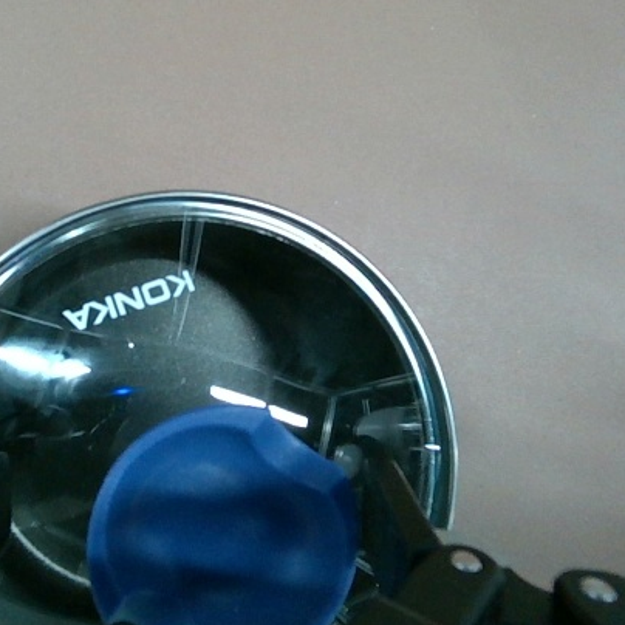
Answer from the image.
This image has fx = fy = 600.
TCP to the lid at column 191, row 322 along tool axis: 5.2 centimeters
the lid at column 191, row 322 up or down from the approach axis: up
